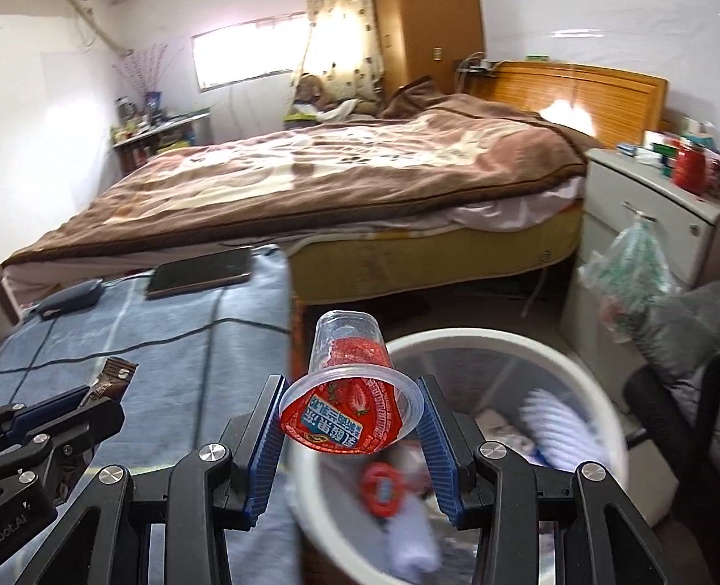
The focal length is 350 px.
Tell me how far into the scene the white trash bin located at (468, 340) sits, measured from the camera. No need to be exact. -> 31 cm
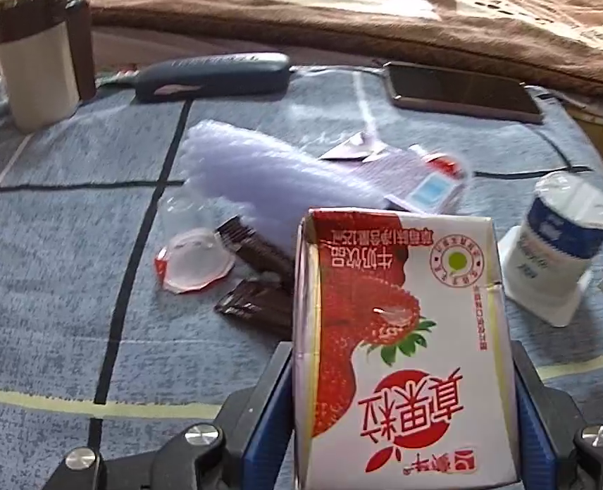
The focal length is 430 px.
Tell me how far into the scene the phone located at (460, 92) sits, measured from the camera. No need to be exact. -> 38 cm
